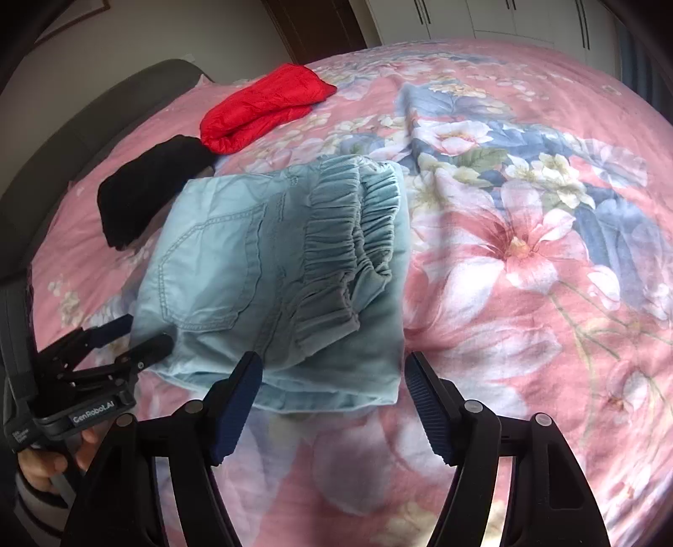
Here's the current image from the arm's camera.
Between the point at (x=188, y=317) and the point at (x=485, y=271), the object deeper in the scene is the point at (x=188, y=317).
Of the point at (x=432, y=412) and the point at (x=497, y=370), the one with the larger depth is the point at (x=497, y=370).
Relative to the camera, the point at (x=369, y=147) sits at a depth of 24.7 cm.
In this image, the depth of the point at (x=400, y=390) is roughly 12.3 cm.
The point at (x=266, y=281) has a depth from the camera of 17.1 cm.
